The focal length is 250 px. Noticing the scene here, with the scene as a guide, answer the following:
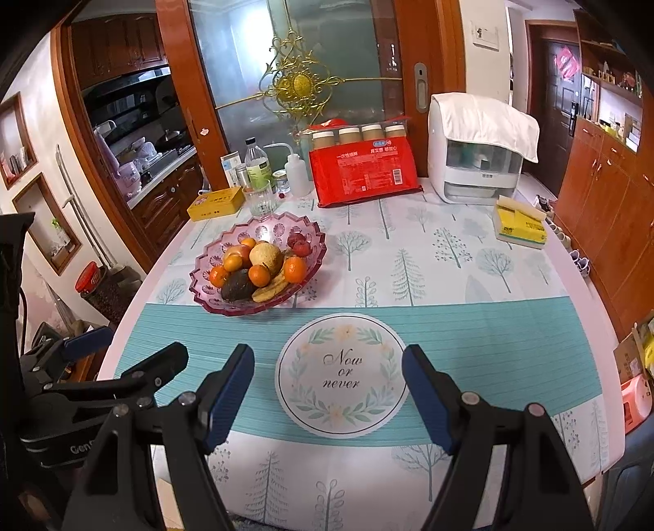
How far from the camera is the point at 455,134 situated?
434 mm

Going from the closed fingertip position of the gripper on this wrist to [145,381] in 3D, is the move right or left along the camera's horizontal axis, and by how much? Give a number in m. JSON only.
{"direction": "left", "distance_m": 0.093}

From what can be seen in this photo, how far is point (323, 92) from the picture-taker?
0.59m

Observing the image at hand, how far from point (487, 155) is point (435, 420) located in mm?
652

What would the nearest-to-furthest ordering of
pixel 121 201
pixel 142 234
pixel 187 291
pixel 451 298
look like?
pixel 451 298 → pixel 187 291 → pixel 121 201 → pixel 142 234

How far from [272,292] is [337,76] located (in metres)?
0.65

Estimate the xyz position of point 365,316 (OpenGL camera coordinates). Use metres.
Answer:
(0.063, -0.060, -0.414)

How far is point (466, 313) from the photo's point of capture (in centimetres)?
38.3

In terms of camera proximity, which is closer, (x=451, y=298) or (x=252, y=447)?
(x=252, y=447)

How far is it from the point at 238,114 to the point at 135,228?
0.95 metres

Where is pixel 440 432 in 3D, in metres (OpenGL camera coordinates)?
(0.041, -0.055, -0.073)

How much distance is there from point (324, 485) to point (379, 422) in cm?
11.5

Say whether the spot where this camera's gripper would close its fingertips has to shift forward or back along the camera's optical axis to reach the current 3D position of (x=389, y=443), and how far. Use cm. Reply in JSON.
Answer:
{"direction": "forward", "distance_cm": 14.2}

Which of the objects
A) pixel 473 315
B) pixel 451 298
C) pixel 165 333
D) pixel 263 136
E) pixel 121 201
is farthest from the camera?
pixel 121 201

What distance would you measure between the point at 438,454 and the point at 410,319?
224 millimetres

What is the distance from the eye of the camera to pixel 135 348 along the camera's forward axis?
16.66 inches

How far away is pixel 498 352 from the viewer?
0.32 metres

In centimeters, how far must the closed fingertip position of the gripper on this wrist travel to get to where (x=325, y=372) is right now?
24.9

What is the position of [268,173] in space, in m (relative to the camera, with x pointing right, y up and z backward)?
(-0.186, 0.335, -0.714)

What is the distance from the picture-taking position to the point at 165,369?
113mm

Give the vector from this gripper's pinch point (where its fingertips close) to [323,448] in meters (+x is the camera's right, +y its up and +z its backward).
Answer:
(-0.008, -0.187, -0.151)

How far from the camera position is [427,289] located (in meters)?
0.43

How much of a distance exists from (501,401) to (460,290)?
0.22 m

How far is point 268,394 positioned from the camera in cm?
34.2

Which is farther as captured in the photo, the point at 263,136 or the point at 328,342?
the point at 263,136

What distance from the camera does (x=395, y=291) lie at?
44.2cm

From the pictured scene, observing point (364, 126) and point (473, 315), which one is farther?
point (364, 126)
